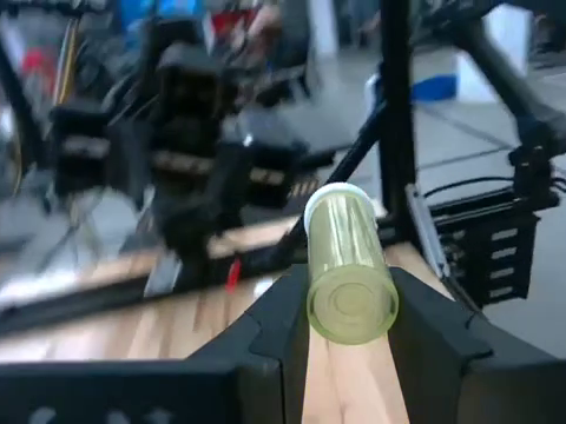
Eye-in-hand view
pixel 143,284 distance from viewpoint (inches)	25.8
pixel 12,190 distance from viewpoint (inches)	157.6
pixel 114,390 distance from viewpoint (inches)	1.5
